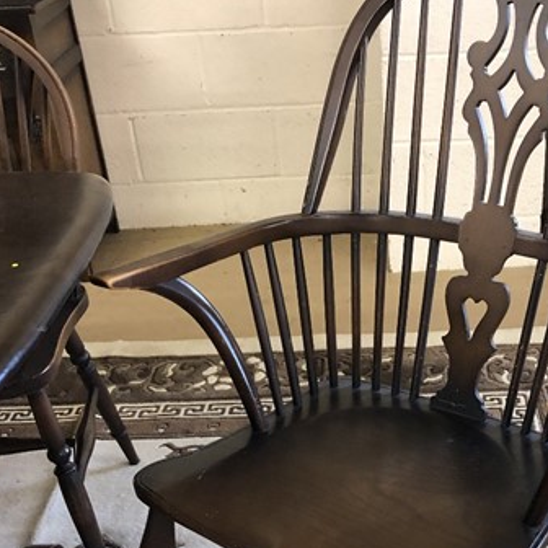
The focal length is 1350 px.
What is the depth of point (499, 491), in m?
1.393
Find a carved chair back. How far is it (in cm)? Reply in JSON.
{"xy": [477, 180], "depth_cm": 147.0}
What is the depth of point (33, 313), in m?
1.272
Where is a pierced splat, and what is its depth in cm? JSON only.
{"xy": [499, 160], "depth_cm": 142.6}
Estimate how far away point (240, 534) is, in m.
1.338
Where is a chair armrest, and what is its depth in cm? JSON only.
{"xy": [190, 255], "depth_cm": 138.5}
